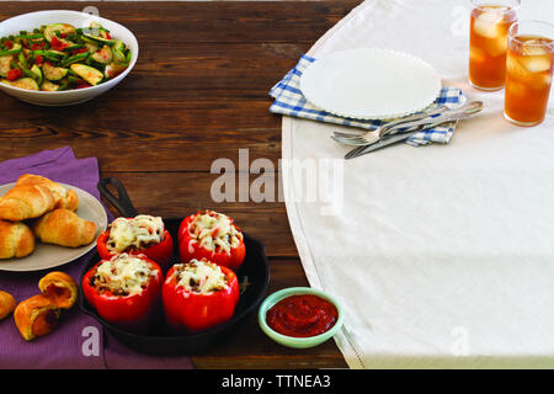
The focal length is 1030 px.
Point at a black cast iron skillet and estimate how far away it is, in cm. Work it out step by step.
Location: (160, 330)
Endpoints: (94, 254), (249, 313)
Apparent span = √((249 − 94)² + (313 − 254)²) = 166 px
Actual span ≈ 21.0 cm
Depth = focal length × actual span ÷ apparent span = 1030 × 21.0 ÷ 166 = 130.3 cm
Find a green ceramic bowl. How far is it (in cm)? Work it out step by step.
Location: (291, 339)
Endpoints: (257, 313), (341, 324)
Apparent span = √((341 − 257)² + (324 − 313)²) = 85 px
Actual span ≈ 10.6 cm
Depth = focal length × actual span ÷ apparent span = 1030 × 10.6 ÷ 85 = 128.4 cm
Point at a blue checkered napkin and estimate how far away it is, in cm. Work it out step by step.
Location: (312, 112)
Endpoints: (270, 92), (454, 124)
Apparent span = √((454 − 270)² + (124 − 92)²) = 187 px
Actual span ≈ 32.7 cm
Depth = focal length × actual span ÷ apparent span = 1030 × 32.7 ÷ 187 = 180.1 cm
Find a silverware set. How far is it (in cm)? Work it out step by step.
Location: (403, 128)
Endpoints: (337, 142), (481, 105)
Apparent span = √((481 − 337)² + (142 − 105)²) = 149 px
Actual span ≈ 24.5 cm
Depth = focal length × actual span ÷ apparent span = 1030 × 24.5 ÷ 149 = 169.4 cm
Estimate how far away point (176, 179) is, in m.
1.62
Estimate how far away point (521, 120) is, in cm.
171.0
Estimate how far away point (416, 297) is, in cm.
137.0
